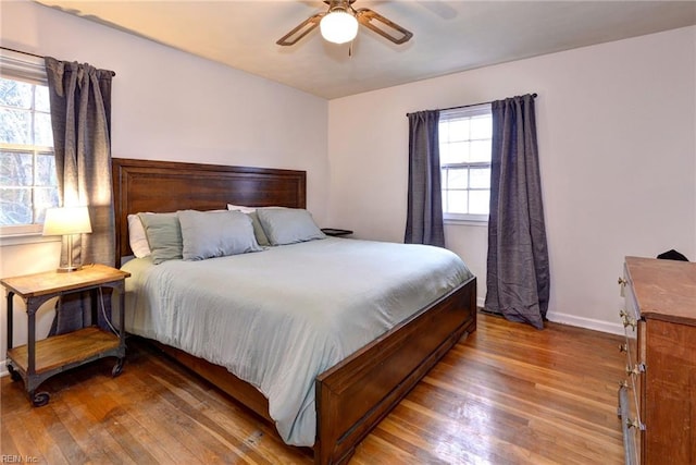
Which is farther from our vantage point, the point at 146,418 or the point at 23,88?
the point at 23,88

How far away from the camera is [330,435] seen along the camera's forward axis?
145cm

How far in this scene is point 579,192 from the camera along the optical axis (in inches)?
122

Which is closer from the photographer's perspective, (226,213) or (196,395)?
(196,395)

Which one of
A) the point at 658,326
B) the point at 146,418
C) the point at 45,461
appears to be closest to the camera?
the point at 658,326

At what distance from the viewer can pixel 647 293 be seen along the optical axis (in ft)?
3.73

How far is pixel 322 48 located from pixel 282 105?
1.15 meters

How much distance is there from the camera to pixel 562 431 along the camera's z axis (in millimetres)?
1758

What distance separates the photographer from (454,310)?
8.57 ft

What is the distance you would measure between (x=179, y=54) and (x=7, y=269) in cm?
211

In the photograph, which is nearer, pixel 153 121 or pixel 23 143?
pixel 23 143

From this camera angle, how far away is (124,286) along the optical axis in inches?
92.2

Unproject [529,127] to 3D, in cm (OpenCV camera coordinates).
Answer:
(165, -95, 319)

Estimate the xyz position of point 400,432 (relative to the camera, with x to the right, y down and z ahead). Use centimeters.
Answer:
(27, 101, 176)

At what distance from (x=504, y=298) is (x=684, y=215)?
1.50 metres

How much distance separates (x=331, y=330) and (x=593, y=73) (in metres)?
3.16

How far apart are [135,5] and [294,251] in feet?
6.60

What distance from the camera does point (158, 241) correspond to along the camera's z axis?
254 centimetres

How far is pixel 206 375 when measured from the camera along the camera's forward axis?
207 cm

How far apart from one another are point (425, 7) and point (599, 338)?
2910 mm

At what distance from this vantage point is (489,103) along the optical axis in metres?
3.42

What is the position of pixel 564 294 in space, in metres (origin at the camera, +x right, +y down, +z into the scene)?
(2.00, 0.57, 3.22)

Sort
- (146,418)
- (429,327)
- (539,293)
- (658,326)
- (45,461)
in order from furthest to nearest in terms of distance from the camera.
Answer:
(539,293) → (429,327) → (146,418) → (45,461) → (658,326)
